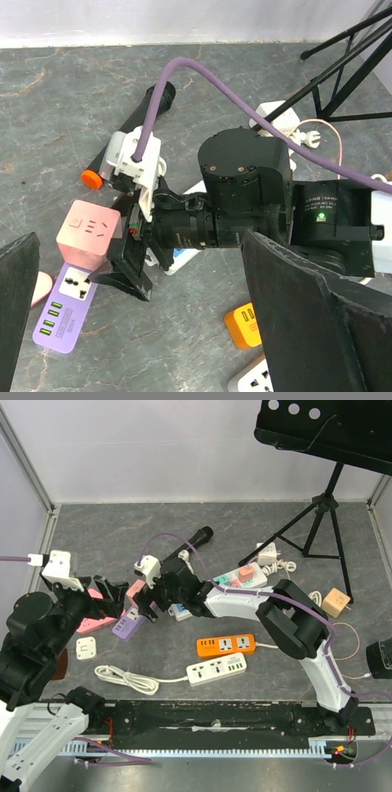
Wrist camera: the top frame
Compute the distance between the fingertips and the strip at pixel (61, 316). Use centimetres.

29.8

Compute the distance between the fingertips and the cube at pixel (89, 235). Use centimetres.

25.6

